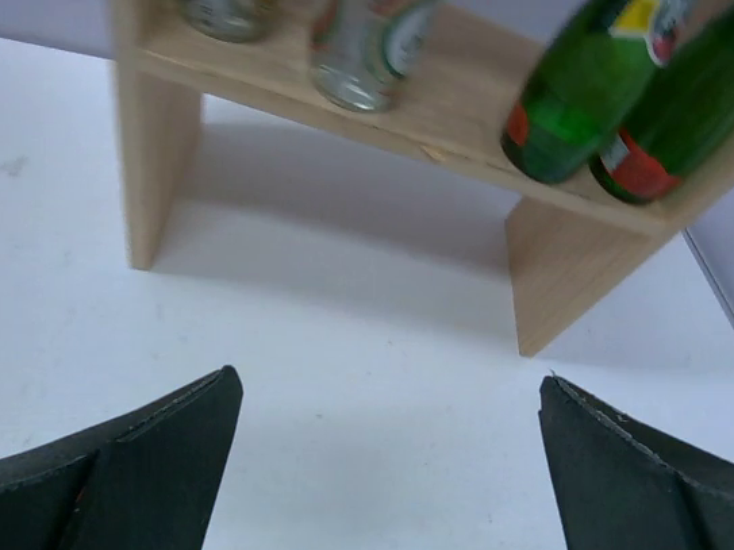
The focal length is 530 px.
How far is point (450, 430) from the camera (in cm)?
48.8
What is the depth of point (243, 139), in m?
0.577
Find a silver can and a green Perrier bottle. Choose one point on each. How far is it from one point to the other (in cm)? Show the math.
Silver can: at (367, 35), depth ≈ 28.5 cm
Green Perrier bottle: at (592, 75), depth ≈ 30.1 cm
Gap in the image plane ≈ 12.9 cm
Depth gap = 30.1 − 28.5 = 1.6 cm
Total distance = √(gap in the image plane² + depth gap²) = √(12.9² + 1.6²) = 13.0 cm
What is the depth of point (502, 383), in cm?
53.8
